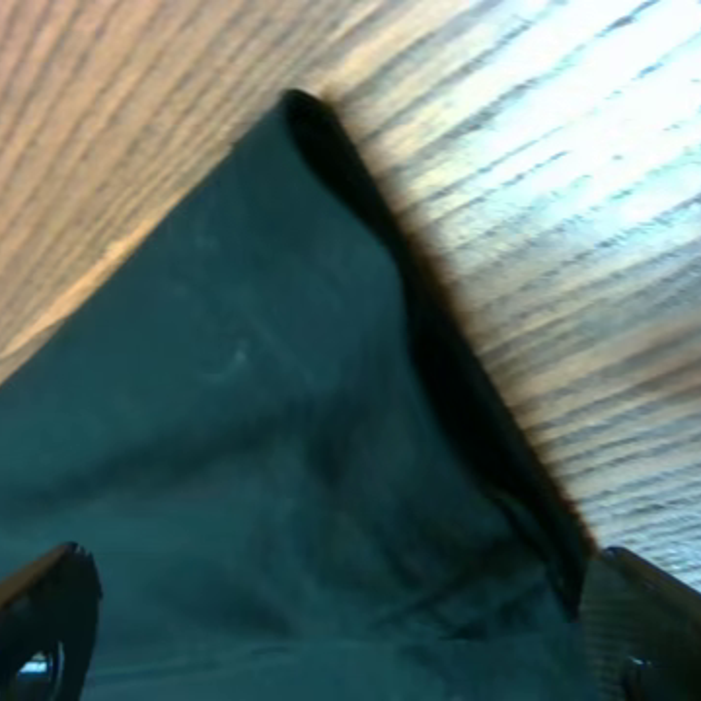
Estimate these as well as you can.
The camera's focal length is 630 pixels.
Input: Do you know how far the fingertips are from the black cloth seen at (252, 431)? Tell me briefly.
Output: Approximately 7.4 centimeters.
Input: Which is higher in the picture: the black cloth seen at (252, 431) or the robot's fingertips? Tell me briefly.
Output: The black cloth seen at (252, 431) is higher in the picture.
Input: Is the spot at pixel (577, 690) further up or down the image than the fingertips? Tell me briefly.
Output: In the image, the spot at pixel (577, 690) appears further down.
